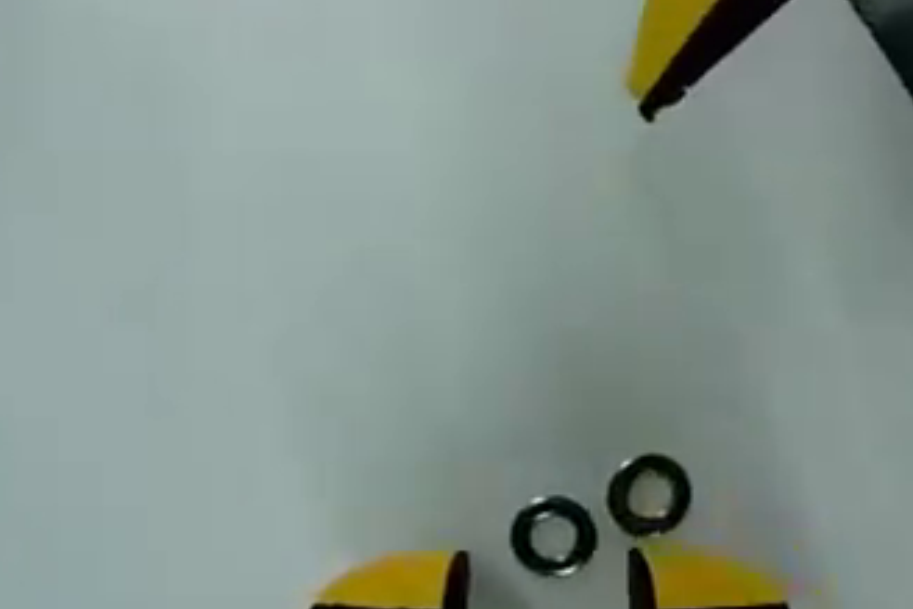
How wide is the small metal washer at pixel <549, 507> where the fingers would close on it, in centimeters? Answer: about 2 cm
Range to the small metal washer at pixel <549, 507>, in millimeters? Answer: about 130 mm
